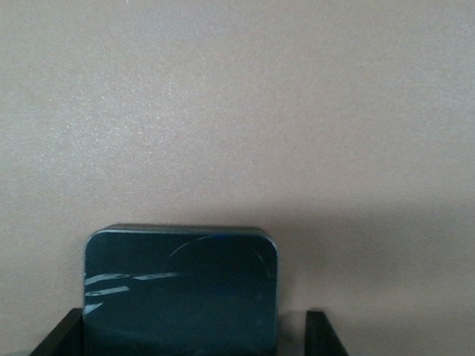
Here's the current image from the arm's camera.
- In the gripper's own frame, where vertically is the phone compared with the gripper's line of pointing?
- 0.016 m up.
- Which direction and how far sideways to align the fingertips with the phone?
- 0.006 m left.
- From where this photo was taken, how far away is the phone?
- 0.137 m.
